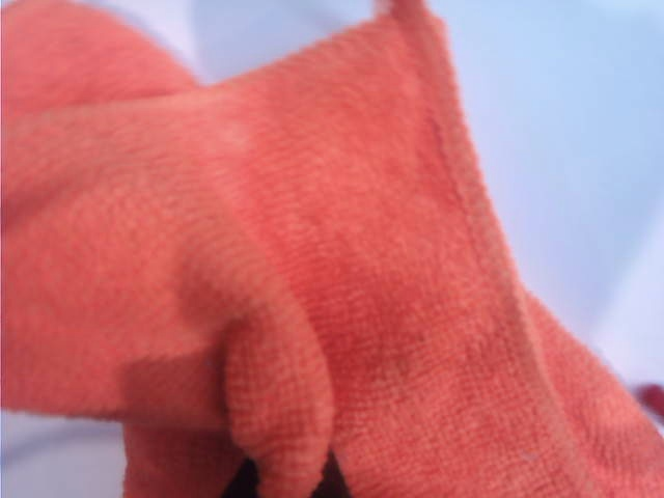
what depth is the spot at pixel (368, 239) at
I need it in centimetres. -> I'd say 11.5 centimetres.
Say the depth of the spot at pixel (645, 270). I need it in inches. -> 4.9 inches, roughly.
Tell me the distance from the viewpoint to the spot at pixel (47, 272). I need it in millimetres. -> I'd say 99 millimetres.
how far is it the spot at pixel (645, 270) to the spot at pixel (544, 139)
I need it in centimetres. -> Looks like 4.4 centimetres.
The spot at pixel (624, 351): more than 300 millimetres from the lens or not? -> no
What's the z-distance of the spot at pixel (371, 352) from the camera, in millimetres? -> Looks like 109 millimetres.
